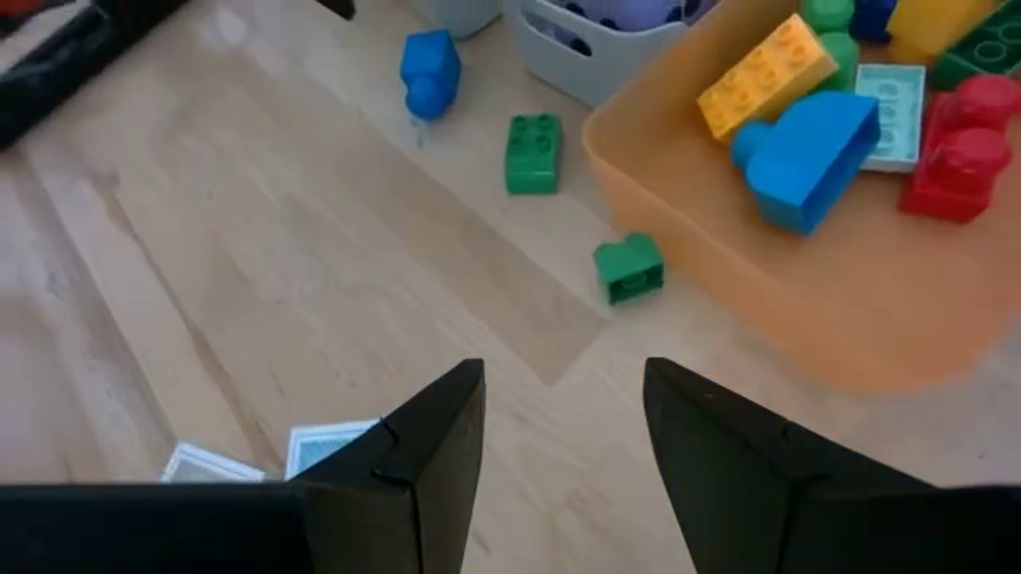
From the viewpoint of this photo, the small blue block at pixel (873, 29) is 0.296 m away.
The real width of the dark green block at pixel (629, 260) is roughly 0.032 m.
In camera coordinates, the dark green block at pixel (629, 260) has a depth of 0.258 m.
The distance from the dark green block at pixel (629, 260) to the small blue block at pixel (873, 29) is 0.207 m.
